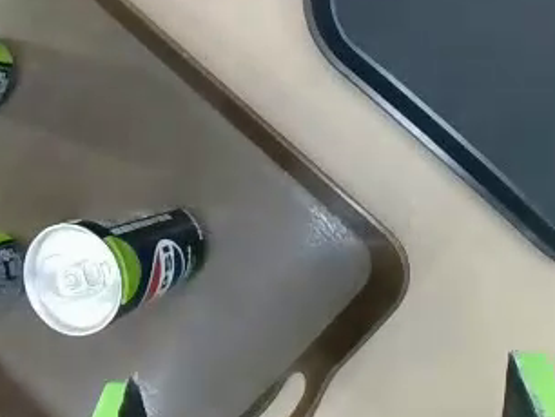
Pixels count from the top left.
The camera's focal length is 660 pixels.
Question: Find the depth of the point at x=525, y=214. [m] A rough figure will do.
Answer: Around 0.36 m.

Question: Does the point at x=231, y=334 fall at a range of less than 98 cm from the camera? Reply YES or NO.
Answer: YES.

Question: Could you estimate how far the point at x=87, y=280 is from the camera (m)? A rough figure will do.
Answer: Around 0.29 m.

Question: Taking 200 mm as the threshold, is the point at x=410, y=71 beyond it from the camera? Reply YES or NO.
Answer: YES.

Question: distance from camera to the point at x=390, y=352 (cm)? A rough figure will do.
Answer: Around 38 cm.

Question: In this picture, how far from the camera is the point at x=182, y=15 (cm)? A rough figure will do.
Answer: Around 39 cm.

